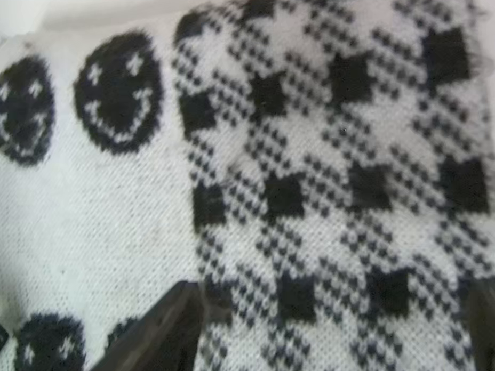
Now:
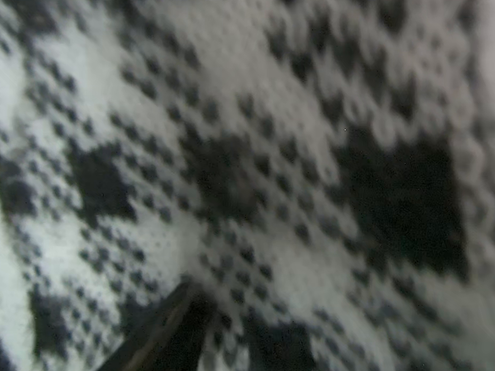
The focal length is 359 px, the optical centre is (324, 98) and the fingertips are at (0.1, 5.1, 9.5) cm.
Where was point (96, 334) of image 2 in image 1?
[257, 302]
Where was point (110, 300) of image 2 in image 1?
[271, 276]
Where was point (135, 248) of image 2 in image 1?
[297, 237]
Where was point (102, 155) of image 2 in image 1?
[292, 179]
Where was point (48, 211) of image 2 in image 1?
[237, 219]
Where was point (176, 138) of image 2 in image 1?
[345, 167]
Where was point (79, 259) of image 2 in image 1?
[254, 249]
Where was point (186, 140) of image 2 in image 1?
[352, 168]
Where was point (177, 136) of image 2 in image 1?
[346, 166]
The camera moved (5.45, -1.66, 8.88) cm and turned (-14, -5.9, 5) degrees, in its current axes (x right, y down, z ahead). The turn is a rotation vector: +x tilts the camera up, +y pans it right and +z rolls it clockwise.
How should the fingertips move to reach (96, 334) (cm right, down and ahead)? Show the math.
Same point in image 1: (257, 302)
Lens distortion: small
Without the rotation = (257, 302) rotated by (14, 5.9, -5) degrees = (312, 200)
Parallax in x = 312 - 96 = 216 px
Pixels from centre = 312 - 324 = -12 px
Depth = (focal length * move right - pixels from centre * move ahead) / parallax = (359 * 5.45 - (-12) * 8.88) / 216 = (1956.55 - (-106.56)) / 216 = 2063.11 / 216 = 9.6 cm
Right of the camera: about -6.1 cm
Down from the camera: about 5.9 cm
From the fingertips = (right, down, depth) - fingertips = (-6.1, 5.9, 9.6) - (0.1, 5.1, 9.5) = (-6.2, 0.8, 0.1) cm
Between the fingers? no
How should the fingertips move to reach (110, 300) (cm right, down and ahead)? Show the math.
Same point in image 1: (271, 276)
Lens distortion: small
Without the rotation = (271, 276) rotated by (14, 5.9, -5) degrees = (322, 178)
Parallax in x = 322 - 110 = 212 px
Pixels from centre = 322 - 324 = -2 px
Depth = (focal length * move right - pixels from centre * move ahead) / parallax = (359 * 5.45 - (-2) * 8.88) / 212 = (1956.55 - (-17.76)) / 212 = 1974.31 / 212 = 9.3 cm
Right of the camera: about -5.6 cm
Down from the camera: about 4.9 cm
From the fingertips = (right, down, depth) - fingertips = (-5.6, 4.9, 9.3) - (0.1, 5.1, 9.5) = (-5.7, -0.2, -0.2) cm
Between the fingers? no
